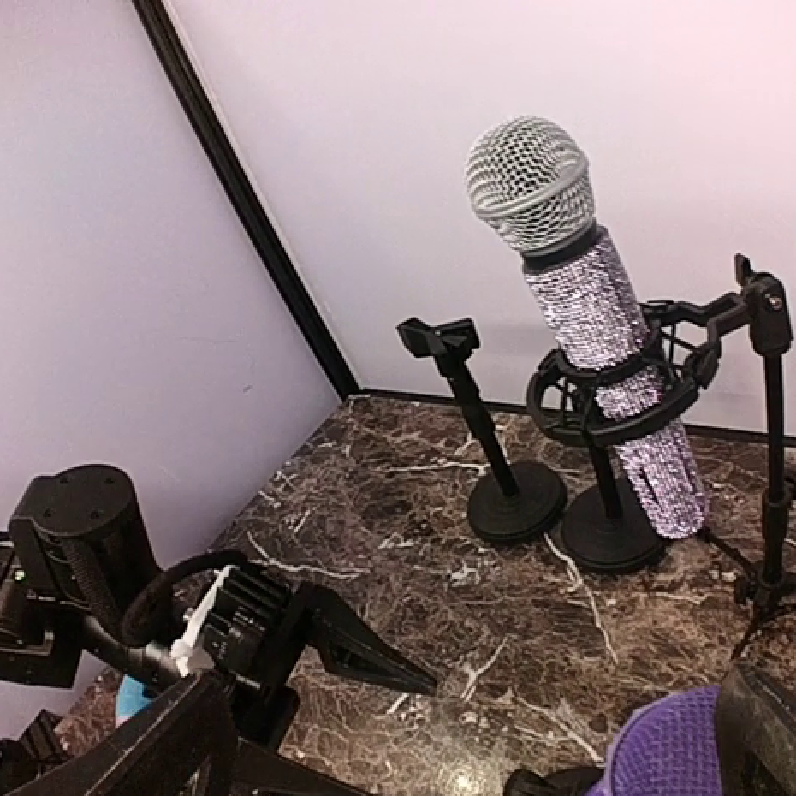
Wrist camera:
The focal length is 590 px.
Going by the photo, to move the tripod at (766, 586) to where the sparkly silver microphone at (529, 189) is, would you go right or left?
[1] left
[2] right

[1]

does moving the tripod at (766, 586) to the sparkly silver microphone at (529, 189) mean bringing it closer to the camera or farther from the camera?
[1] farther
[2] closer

[2]

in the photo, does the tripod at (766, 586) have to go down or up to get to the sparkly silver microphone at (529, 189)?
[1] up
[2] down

[1]

